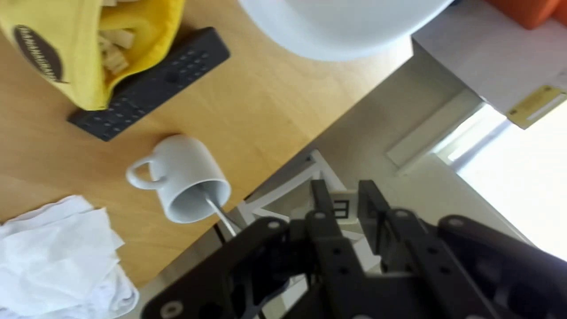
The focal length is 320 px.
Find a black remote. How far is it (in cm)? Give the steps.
Location: (146, 89)
Opposite edges: (86, 130), (221, 39)
Apparent size = sqrt((221 - 86)**2 + (130 - 39)**2) = 163 px
Actual size ~ 17.5 cm
Distance = focal length * actual size / apparent size = 320 * 17.5 / 163 = 34.4 cm
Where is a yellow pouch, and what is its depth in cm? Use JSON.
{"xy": [50, 28], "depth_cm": 24.3}
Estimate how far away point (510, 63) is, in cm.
133.8
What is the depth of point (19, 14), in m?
0.234
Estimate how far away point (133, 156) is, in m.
0.426
